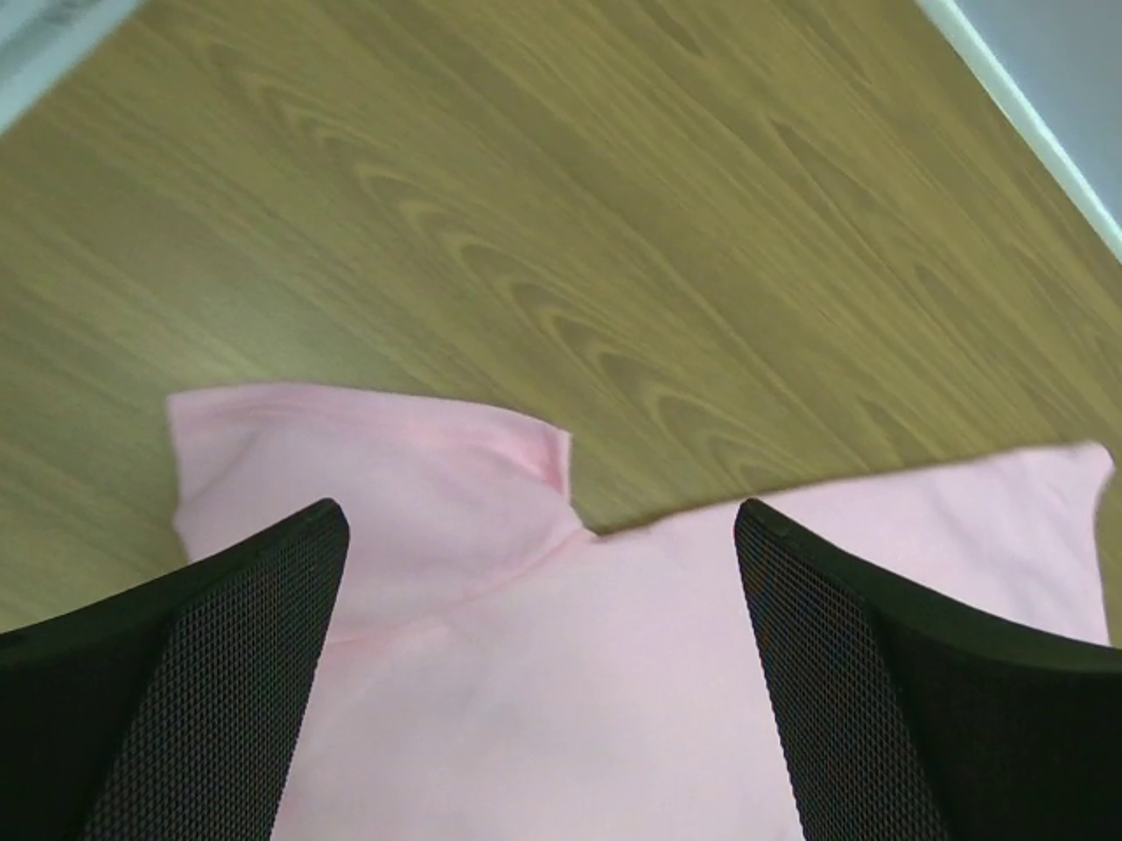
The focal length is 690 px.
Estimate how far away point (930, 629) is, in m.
0.078
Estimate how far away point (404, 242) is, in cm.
28.0
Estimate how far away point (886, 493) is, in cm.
37.9
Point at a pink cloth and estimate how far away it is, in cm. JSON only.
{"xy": [539, 678], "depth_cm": 29.3}
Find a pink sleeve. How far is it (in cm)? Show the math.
Location: (449, 489)
Edges: (175, 520), (567, 495)
Span in the image = √((567 − 175)² + (520 − 495)²) = 393 px
Real span ≈ 15.2 cm
Distance = focal length × real span ÷ span in the image = 690 × 15.2 ÷ 393 = 26.7 cm
